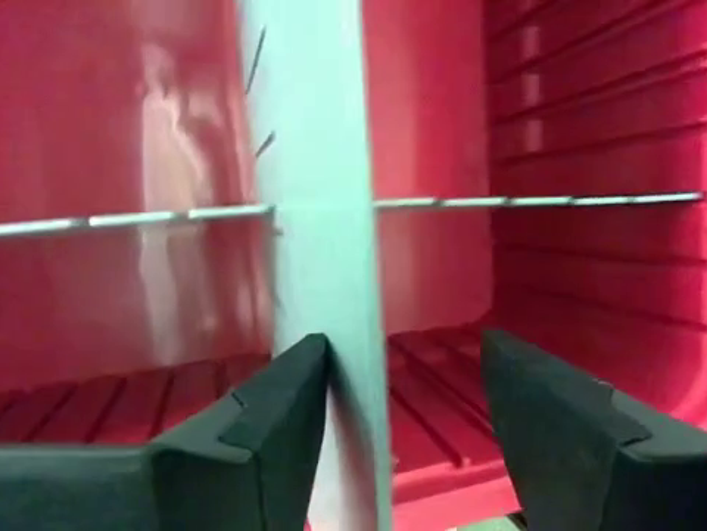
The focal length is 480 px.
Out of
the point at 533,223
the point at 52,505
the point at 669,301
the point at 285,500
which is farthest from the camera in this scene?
the point at 533,223

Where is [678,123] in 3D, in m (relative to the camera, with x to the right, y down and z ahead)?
(0.158, -0.069, 0.226)

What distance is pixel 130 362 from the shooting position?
1.122ft

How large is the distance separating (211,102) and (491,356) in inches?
11.59

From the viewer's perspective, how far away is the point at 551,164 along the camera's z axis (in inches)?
12.46

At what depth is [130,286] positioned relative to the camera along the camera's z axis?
13.34 inches

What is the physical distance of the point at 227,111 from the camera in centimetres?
33.2

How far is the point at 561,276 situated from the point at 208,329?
10.00 inches

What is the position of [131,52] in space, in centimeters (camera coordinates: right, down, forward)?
(-14.4, -13.8, 31.2)

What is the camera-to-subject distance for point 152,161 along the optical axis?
0.326 m

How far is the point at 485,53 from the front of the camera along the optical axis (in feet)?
1.212

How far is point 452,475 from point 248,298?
0.207 metres

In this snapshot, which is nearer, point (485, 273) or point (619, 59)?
point (619, 59)

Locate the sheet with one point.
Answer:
(320, 266)

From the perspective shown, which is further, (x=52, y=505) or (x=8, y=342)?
(x=8, y=342)

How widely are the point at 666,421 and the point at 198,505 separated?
60 millimetres

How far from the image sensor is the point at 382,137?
1.178 ft

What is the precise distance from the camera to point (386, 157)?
362mm
